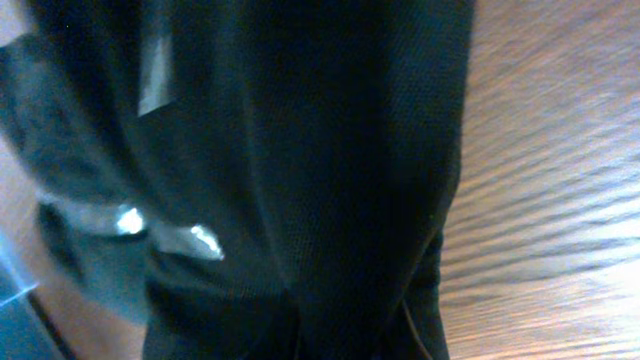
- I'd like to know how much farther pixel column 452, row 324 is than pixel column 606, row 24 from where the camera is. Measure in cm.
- Around 4.1cm
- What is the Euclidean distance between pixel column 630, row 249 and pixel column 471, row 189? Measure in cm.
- Around 4.3cm
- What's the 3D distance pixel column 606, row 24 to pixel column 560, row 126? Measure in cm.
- Around 2.6cm
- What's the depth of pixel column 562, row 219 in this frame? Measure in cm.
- Around 9.5cm
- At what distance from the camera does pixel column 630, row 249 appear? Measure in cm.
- Around 8.9cm
